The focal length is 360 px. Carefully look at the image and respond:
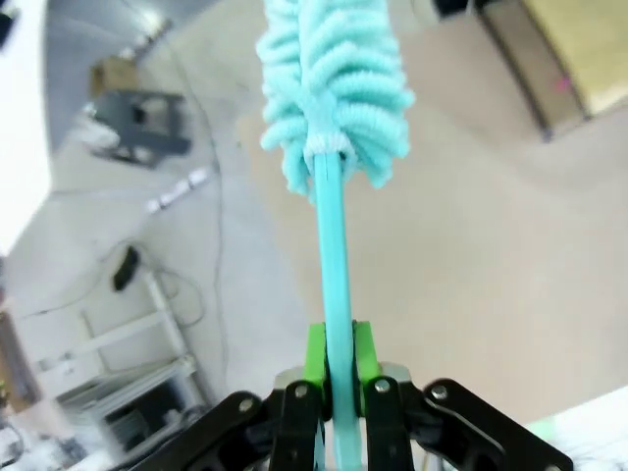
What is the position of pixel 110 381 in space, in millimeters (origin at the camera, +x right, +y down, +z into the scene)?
(-1129, 758, 1608)

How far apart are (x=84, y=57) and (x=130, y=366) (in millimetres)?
2125

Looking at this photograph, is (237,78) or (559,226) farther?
(237,78)

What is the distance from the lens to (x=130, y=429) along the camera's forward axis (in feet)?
4.423

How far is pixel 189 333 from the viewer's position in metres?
1.791

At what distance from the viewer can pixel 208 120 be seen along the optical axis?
1.574m

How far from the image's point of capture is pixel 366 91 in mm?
121

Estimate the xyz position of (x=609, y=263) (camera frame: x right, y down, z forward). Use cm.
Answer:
(38.7, 2.8, 35.8)

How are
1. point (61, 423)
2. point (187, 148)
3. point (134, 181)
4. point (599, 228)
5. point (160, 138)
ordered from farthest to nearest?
1. point (134, 181)
2. point (187, 148)
3. point (160, 138)
4. point (61, 423)
5. point (599, 228)

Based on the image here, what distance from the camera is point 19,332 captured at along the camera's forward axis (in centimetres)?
104.5

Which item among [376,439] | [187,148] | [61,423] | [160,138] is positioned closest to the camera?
[376,439]

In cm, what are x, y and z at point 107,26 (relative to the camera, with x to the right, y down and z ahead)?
(-140.3, -144.1, 176.2)

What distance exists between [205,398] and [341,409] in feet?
6.569

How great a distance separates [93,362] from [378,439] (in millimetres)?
2791

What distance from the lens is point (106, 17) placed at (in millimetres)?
1759

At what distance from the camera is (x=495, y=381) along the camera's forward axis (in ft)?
1.427

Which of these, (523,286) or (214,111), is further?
(214,111)

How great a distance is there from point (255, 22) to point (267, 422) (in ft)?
5.689

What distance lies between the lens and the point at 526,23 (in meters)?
0.357

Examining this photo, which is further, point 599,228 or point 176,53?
point 176,53

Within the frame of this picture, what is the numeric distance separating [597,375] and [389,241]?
0.377 metres

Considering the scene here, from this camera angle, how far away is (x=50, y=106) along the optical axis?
2079 mm

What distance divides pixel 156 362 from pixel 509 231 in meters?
1.984
